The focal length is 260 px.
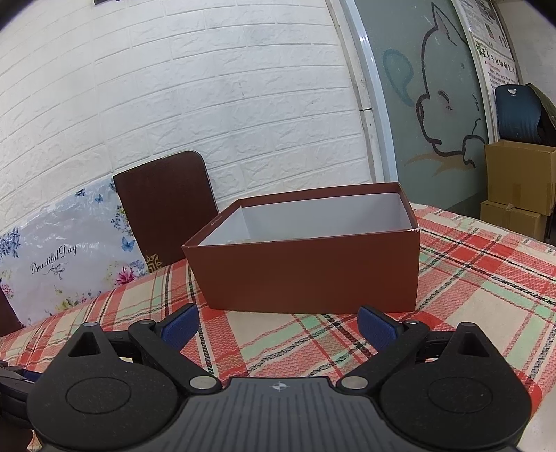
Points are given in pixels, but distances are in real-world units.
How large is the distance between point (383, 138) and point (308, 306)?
611 mm

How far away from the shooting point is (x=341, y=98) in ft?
2.086

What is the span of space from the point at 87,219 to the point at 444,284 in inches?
26.26

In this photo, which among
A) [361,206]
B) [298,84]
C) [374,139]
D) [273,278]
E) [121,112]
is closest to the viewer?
[273,278]

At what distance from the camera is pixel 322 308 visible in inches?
11.31

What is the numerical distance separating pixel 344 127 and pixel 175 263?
572 mm

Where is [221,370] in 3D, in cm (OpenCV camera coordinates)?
(-6.5, 13.2, 24.2)

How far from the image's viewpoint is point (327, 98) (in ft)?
2.039

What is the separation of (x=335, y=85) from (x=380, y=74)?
175mm

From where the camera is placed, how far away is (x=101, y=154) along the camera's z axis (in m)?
0.446

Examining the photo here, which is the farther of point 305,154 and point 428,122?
point 428,122

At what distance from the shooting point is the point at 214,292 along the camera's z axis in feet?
1.083

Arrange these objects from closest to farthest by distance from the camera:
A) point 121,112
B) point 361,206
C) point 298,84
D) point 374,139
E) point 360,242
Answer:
point 360,242 < point 361,206 < point 121,112 < point 298,84 < point 374,139

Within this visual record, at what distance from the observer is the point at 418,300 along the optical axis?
0.259 m

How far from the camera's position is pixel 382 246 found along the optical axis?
228 mm

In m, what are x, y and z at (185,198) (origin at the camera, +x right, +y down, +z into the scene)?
(-0.216, -0.102, 0.532)

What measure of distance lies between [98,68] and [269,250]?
1.985 ft

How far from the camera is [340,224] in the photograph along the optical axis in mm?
409

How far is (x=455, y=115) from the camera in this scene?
0.817 metres

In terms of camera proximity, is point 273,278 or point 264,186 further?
point 264,186

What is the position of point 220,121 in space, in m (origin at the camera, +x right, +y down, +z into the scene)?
(-0.146, -0.286, 0.537)

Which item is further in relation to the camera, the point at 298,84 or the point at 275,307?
the point at 298,84

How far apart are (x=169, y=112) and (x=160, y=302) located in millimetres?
412
